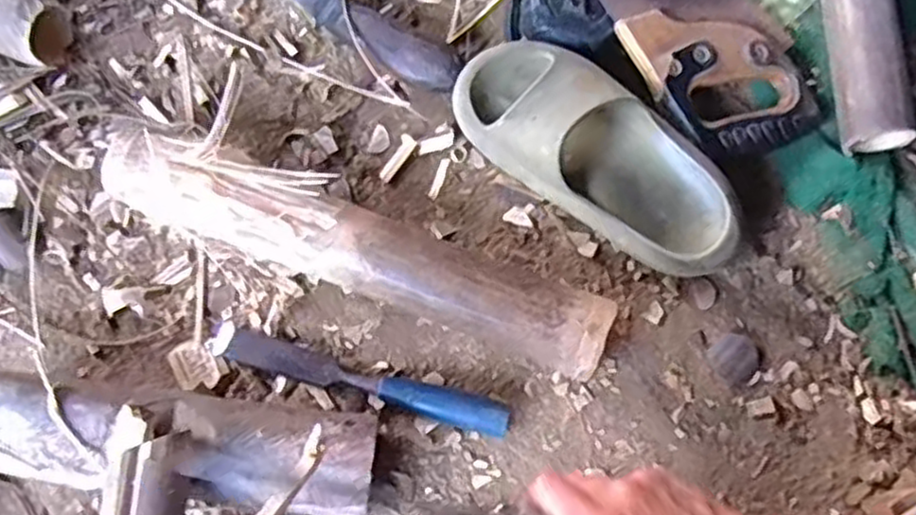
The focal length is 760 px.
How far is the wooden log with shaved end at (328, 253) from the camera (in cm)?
57.7
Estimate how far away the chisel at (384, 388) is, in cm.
57.4
